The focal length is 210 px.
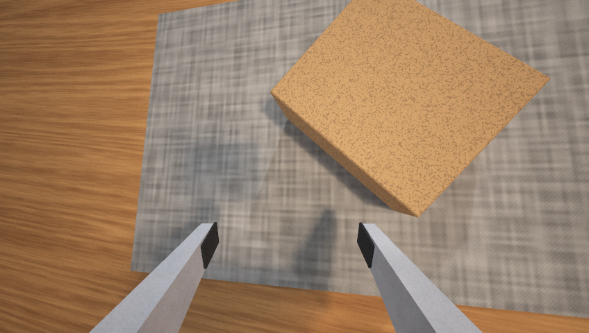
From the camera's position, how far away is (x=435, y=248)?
149mm

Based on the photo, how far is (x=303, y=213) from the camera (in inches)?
6.70

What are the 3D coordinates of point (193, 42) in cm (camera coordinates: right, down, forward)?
(-10.0, -12.3, 21.3)

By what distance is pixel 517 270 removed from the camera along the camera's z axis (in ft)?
0.455

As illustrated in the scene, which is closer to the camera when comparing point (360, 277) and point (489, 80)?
point (489, 80)

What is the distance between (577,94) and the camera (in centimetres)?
14.5

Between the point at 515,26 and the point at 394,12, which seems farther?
the point at 515,26

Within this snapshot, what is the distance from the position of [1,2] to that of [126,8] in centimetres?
21.2

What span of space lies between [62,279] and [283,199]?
23.4 centimetres

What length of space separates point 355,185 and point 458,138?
73mm

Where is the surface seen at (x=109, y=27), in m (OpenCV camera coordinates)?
(-0.207, -0.156, 0.240)

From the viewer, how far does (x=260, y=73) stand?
19.4 centimetres

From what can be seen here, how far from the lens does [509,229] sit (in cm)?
14.2

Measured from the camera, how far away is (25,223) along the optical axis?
0.745 feet

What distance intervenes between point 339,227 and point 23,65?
41.2cm

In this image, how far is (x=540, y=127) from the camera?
0.481 feet
